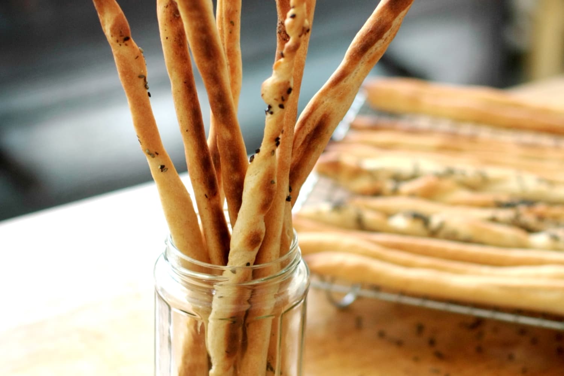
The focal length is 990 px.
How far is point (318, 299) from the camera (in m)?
0.626
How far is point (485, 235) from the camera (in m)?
0.638
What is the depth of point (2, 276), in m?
0.622
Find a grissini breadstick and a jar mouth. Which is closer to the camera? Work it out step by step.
Grissini breadstick: pixel (429, 225), depth ≈ 64.4 cm
Jar mouth: pixel (220, 270), depth ≈ 44.0 cm
Comparison: 44.0 < 64.4
Answer: jar mouth
